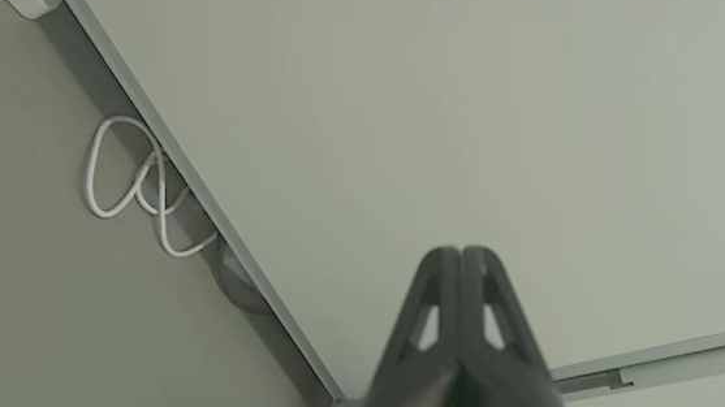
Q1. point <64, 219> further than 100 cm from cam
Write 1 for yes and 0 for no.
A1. 0

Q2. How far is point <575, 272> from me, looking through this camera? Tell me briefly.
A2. Measured from the camera, point <575, 272> is 78.8 cm away.

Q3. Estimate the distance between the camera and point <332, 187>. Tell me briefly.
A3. The distance between the lens and point <332, 187> is 79.5 cm.

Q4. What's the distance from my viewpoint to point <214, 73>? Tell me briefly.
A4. By my estimate, point <214, 73> is 74.7 cm from the camera.

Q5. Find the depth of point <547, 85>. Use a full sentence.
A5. The estimated depth of point <547, 85> from the camera is 67.1 cm.

